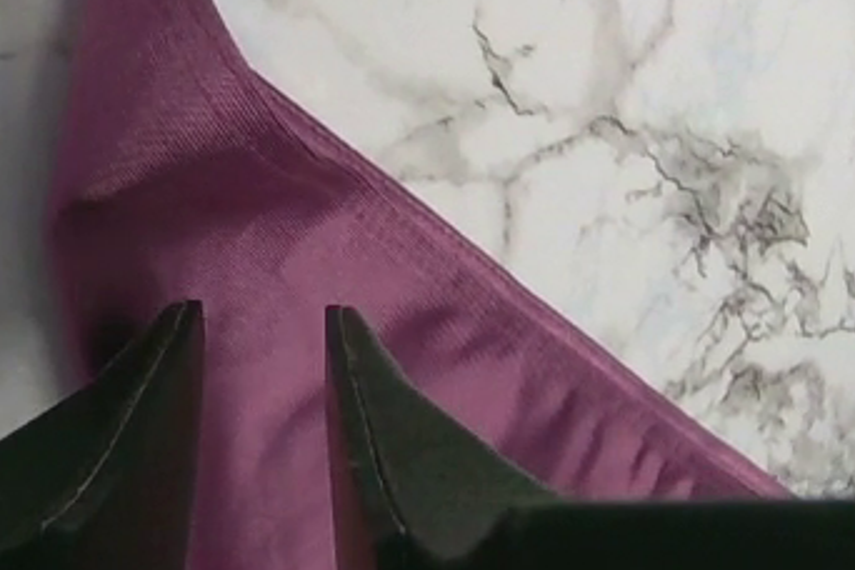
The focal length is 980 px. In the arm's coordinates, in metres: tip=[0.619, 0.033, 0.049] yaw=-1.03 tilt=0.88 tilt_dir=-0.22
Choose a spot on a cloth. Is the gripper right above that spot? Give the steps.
Cloth: at (201, 188)
Spot straight below the gripper: (188, 287)
Offset right in the image ~ 0.002 m
Offset up in the image ~ 0.017 m
Image right, in the arm's axes = (cos(yaw), sin(yaw)) = (cos(-1.03), sin(-1.03)) = (0.515, -0.857)
Image up, in the arm's axes = (-sin(yaw), cos(yaw)) = (0.857, 0.515)
Move = offset right * image right + offset up * image up = 0.002 * (0.515, -0.857) + 0.017 * (0.857, 0.515) = (0.016, 0.007) m
New position = tip + move = (0.619, 0.033) + (0.016, 0.007) = (0.635, 0.040) m
Length of the move = sqrt(0.016**2 + 0.007**2) = 0.017 m
Lined up (within 0.02 m)? 0.017 < 0.02, so yes
